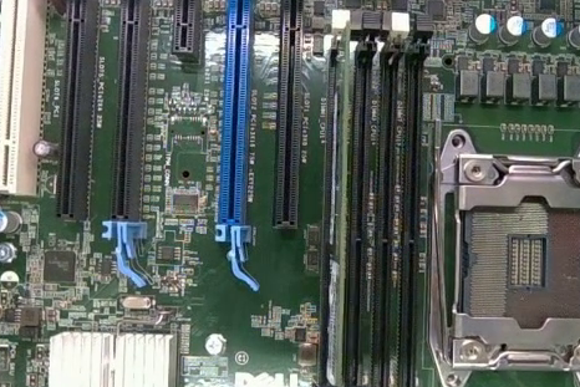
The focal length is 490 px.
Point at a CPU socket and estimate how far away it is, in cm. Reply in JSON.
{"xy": [532, 294], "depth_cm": 19.3}
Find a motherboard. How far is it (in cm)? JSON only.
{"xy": [258, 161], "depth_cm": 19.4}
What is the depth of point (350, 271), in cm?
19.2
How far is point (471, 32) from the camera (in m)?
0.20
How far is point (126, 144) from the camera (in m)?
0.19
